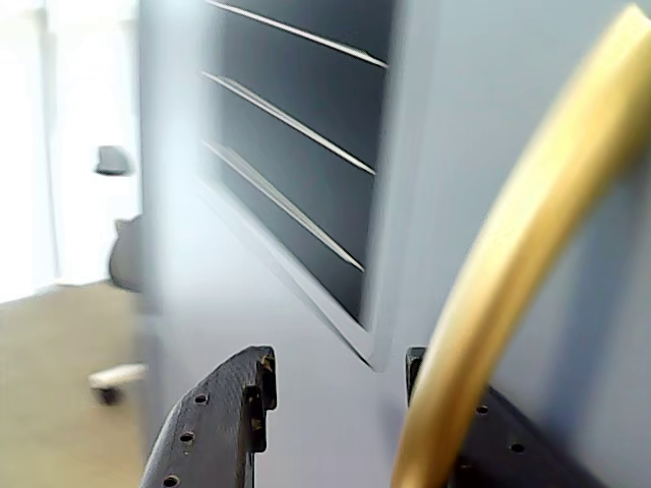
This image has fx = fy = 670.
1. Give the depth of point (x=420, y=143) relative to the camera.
142 mm from the camera.
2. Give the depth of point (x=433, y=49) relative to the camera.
133 mm from the camera.
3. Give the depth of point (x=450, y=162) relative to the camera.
133 mm from the camera.
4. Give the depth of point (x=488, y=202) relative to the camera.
123 mm from the camera.
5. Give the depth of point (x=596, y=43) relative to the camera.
99 mm from the camera.
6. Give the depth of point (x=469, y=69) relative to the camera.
124 mm from the camera.
